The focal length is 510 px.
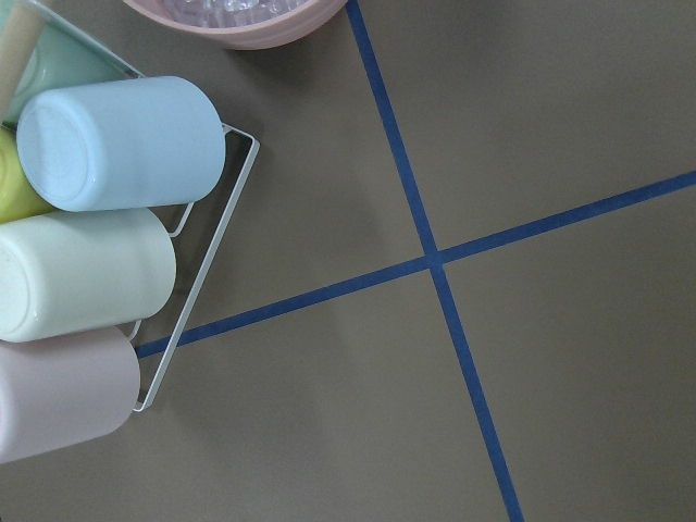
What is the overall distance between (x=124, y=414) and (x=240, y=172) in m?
0.187

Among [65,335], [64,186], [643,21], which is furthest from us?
[643,21]

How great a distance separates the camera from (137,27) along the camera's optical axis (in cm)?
39.9

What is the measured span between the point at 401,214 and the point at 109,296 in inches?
8.17

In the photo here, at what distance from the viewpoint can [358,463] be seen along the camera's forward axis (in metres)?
0.384

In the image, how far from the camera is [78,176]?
0.243 meters

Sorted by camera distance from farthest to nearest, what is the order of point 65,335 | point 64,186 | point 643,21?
1. point 643,21
2. point 65,335
3. point 64,186

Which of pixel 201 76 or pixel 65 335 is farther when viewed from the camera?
pixel 201 76

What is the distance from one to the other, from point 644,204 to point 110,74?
0.361 meters

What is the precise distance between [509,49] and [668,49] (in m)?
0.111

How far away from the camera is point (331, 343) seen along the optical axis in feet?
1.265

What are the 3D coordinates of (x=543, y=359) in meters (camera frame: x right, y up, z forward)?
(0.142, -0.070, 0.370)

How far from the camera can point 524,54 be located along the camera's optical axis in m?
0.370

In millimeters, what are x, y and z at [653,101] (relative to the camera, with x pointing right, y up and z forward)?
(218, 117, 362)

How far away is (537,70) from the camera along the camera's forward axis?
1.213ft

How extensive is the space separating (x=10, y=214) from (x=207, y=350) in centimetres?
17.8

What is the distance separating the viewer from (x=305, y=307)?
38.7cm

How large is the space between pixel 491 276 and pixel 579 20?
197 millimetres

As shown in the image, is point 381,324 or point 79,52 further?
point 381,324

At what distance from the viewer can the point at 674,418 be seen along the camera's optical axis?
361 mm

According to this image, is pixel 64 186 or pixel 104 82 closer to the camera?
pixel 64 186

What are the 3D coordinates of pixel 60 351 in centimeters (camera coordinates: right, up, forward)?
(-15.5, -4.7, 27.2)

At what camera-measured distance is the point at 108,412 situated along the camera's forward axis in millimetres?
289
